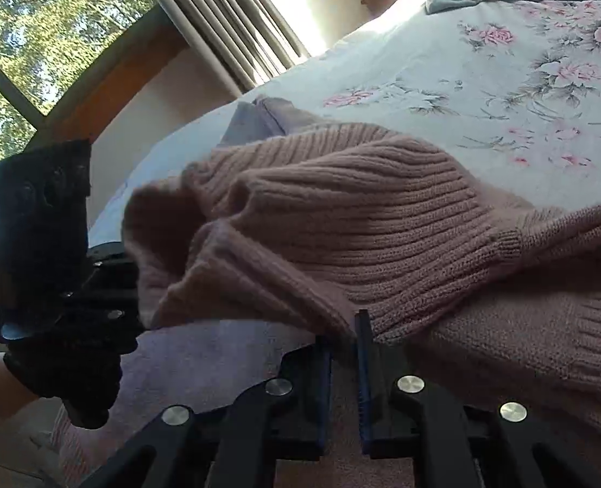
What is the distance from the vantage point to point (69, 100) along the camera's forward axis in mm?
884

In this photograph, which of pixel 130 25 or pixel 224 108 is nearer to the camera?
pixel 224 108

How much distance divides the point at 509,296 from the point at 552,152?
1.028 ft

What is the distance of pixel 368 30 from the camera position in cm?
76.5

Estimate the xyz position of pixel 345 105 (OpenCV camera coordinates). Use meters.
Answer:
(0.066, -0.218, 0.491)

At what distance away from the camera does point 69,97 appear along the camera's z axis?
2.893 ft

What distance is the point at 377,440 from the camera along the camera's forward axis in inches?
2.57

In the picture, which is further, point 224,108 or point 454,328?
point 224,108

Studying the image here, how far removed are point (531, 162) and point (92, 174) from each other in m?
1.270

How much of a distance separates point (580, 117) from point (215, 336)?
1.714 ft

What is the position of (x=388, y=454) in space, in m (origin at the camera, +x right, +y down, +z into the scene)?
(0.019, 0.050, 0.066)

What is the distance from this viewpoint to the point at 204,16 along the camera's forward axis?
0.902 meters

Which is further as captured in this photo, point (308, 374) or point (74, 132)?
point (74, 132)

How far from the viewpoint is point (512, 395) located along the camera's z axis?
109mm

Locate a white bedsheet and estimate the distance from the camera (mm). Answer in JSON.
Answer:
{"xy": [531, 94], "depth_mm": 404}

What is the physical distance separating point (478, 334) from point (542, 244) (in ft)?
0.162

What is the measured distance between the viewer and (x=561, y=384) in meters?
0.088

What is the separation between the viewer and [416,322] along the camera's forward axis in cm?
12.6
